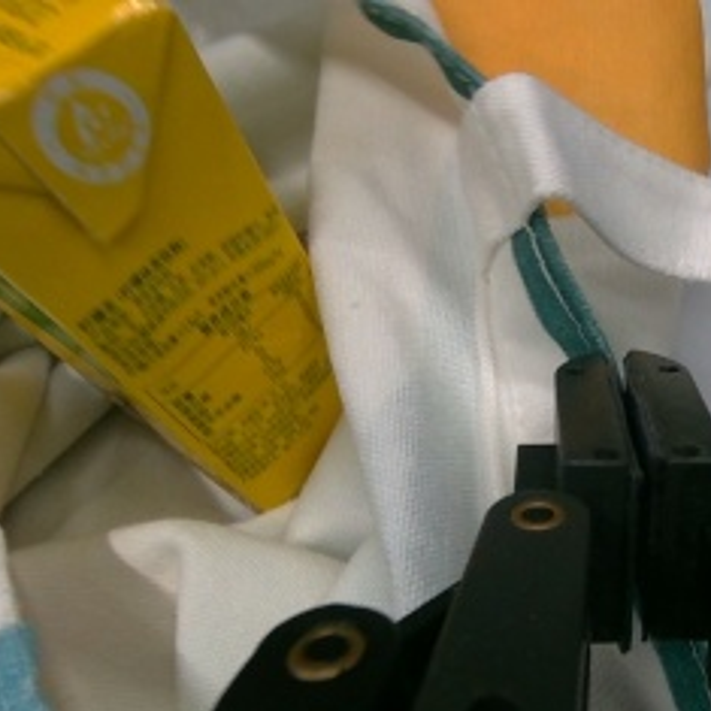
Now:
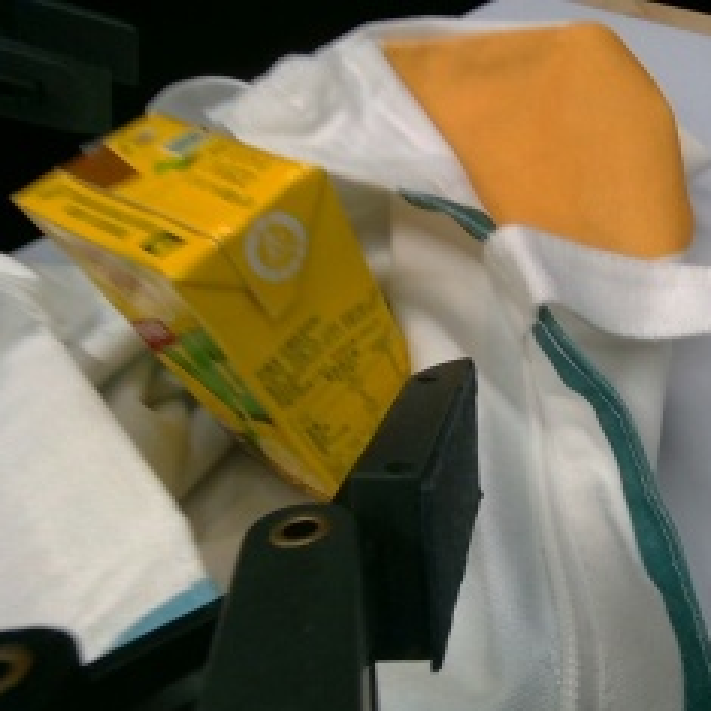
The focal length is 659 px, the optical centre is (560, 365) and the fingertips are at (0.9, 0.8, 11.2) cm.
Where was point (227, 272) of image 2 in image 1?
[1, 161]
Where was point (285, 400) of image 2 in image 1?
[134, 362]
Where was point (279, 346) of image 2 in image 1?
[118, 283]
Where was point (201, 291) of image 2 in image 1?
out of view
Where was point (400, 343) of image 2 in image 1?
[310, 280]
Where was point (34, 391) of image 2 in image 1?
out of view
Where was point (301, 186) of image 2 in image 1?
[134, 31]
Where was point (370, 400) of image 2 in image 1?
[272, 361]
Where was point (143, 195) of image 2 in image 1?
out of view
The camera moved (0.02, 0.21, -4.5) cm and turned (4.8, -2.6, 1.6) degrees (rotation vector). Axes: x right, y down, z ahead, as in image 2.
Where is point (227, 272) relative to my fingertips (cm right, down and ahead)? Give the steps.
In image 1: (1, 161)
Lens distortion: small
With the camera's turn undone = (1, 161) rotated by (-4.8, 2.6, -1.6) degrees = (57, 240)
Shift in x = 57 − 227 = -170 px
Pixels from centre = 57 − 560 = -503 px
Depth = (focal length × move right − pixels from centre × move ahead) / shift = (659 × 0.02 − (-503) × (-4.5)) / (-170) = (13.18 − 2263.5) / (-170) = -2250.32 / (-170) = 13.2 cm
Right of the camera = (x − centre x) × depth / focal length = (227 − 560) × 13.2 / 659 = -6.7 cm
Down from the camera = (y − centre y) × depth / focal length = (272 − 365) × 13.2 / 659 = -1.9 cm
Offset = (right, down, depth) − fingertips = (-6.7, -1.9, 13.2) − (0.9, 0.8, 11.2) = (-7.6, -2.7, 2.0) cm
Between the fingers? no
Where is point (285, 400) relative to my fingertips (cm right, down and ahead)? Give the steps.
In image 1: (134, 362)
Lens distortion: small
With the camera's turn undone = (134, 362) rotated by (-4.8, 2.6, -1.6) degrees = (175, 428)
Shift in x = 175 − 285 = -110 px
Pixels from centre = 175 − 560 = -385 px
Depth = (focal length × move right − pixels from centre × move ahead) / shift = (659 × 0.02 − (-385) × (-4.5)) / (-110) = (13.18 − 1732.5) / (-110) = -1719.32 / (-110) = 15.6 cm
Right of the camera = (x − centre x) × depth / focal length = (285 − 560) × 15.6 / 659 = -6.5 cm
Down from the camera = (y − centre y) × depth / focal length = (400 − 365) × 15.6 / 659 = 0.8 cm
Offset = (right, down, depth) − fingertips = (-6.5, 0.8, 15.6) − (0.9, 0.8, 11.2) = (-7.4, 0.0, 4.4) cm
Between the fingers? no
